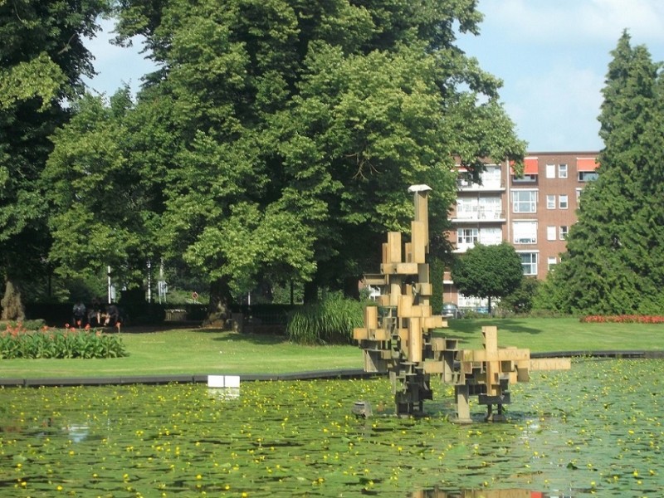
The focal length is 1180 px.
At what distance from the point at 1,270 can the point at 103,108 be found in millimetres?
10048

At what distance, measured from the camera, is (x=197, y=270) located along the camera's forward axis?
147 feet

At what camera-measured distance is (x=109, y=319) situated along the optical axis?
50938 millimetres

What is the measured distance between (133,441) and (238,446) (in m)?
1.67

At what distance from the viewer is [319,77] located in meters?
44.2

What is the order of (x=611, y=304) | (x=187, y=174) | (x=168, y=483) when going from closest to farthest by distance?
(x=168, y=483), (x=187, y=174), (x=611, y=304)

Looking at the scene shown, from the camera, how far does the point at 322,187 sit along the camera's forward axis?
43781 mm

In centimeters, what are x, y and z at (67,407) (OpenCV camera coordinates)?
(-508, 304, 2264)

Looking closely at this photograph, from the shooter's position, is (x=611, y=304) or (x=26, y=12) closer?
(x=26, y=12)

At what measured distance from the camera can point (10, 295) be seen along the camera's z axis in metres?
50.4

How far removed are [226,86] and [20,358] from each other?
47.7ft

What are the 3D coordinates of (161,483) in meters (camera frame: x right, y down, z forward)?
(-1.97, 2.70, 13.59)

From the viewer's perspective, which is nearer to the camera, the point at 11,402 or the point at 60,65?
the point at 11,402

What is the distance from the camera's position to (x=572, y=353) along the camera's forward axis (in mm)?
40625

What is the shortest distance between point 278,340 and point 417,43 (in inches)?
592

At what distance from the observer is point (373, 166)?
45.2 m

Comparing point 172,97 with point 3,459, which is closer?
point 3,459

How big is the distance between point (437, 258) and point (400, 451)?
45.8 m

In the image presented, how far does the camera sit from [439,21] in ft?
188

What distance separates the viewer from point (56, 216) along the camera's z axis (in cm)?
4603

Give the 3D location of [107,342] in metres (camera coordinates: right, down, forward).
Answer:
(-7.14, 2.97, 37.50)

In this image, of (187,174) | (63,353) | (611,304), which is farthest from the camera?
(611,304)

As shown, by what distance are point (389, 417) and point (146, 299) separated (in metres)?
41.2
